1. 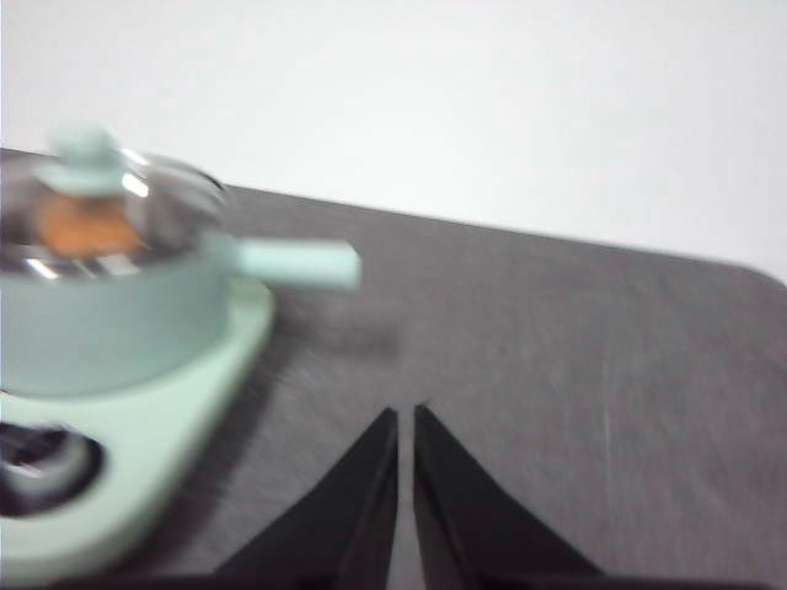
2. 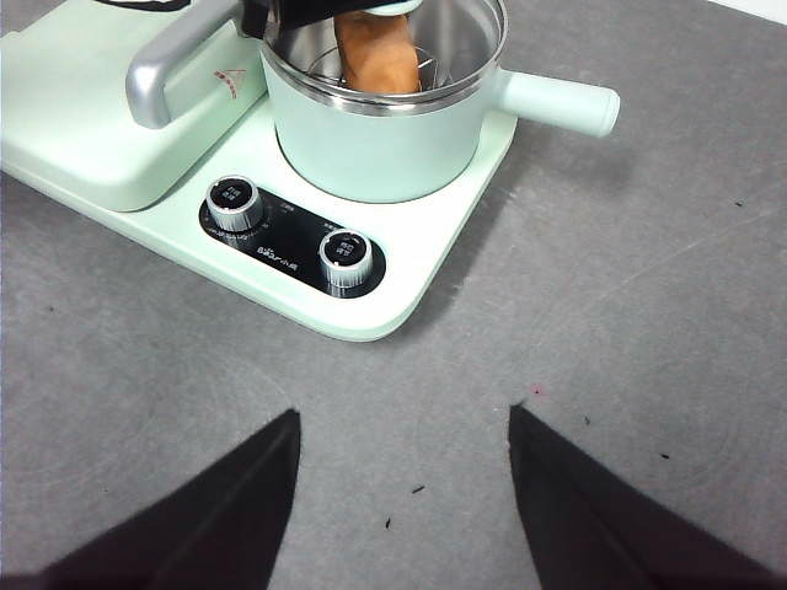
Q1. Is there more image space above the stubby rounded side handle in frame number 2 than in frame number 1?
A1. no

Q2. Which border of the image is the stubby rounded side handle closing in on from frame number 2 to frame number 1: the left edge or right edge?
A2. left edge

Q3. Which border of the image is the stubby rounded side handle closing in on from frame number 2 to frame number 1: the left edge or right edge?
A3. left edge

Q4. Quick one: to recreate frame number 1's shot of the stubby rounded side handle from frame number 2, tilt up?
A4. yes

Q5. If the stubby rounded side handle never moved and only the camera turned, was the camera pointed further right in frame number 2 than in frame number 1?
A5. no

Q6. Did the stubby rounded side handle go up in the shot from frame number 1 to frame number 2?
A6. yes

